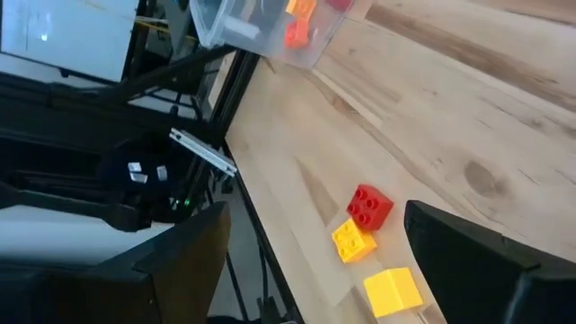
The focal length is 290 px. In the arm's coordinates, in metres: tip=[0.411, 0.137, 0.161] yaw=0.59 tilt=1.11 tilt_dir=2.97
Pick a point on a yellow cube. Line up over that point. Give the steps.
Yellow cube: pixel (392, 292)
Where the gripper would land: (508, 230)
Offset right in the image ≈ -0.076 m
Offset up in the image ≈ -0.043 m
Image right, in the arm's axes = (cos(yaw), sin(yaw)) = (cos(0.59), sin(0.59)) = (0.831, 0.556)
Image up, in the arm's axes = (-sin(yaw), cos(yaw)) = (-0.556, 0.831)
Move = offset right · image right + offset up · image up = -0.076 · (0.831, 0.556) + (-0.043) · (-0.556, 0.831) = (-0.039, -0.078) m
Target = tip + move = (0.411, 0.137) + (-0.039, -0.078) = (0.372, 0.059) m
Length of the move = √((-0.039)² + (-0.078)²) = 0.087 m
Lined up already (within 0.02 m)? 0.087 ≥ 0.02, so no
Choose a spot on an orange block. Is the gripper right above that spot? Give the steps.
Orange block: pixel (297, 28)
Where the gripper would land: (508, 230)
Offset right in the image ≈ -0.155 m
Offset up in the image ≈ 0.250 m
Image right, in the arm's axes = (cos(yaw), sin(yaw)) = (cos(0.59), sin(0.59)) = (0.831, 0.556)
Image up, in the arm's axes = (-sin(yaw), cos(yaw)) = (-0.556, 0.831)
Move = offset right · image right + offset up · image up = -0.155 · (0.831, 0.556) + 0.250 · (-0.556, 0.831) = (-0.268, 0.122) m
Target = tip + move = (0.411, 0.137) + (-0.268, 0.122) = (0.143, 0.259) m
Length of the move = √((-0.268)² + 0.122²) = 0.294 m
Lined up (within 0.02 m)? 0.294 ≥ 0.02, so no
